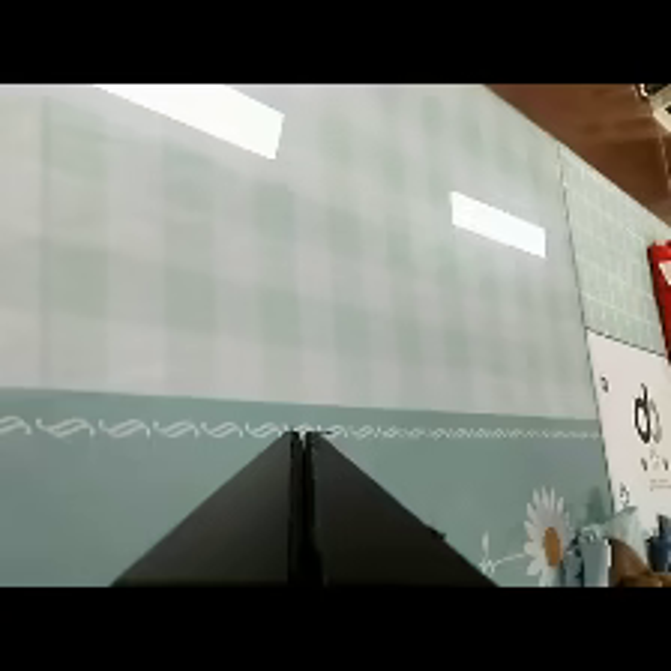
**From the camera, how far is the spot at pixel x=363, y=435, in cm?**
54

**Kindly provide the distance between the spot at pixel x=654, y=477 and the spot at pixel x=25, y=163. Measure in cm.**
94

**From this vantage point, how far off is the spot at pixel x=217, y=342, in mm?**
451

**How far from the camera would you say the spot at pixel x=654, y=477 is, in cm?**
101

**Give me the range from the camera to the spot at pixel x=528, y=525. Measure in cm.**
71

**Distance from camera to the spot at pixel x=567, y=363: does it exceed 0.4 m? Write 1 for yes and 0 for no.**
1

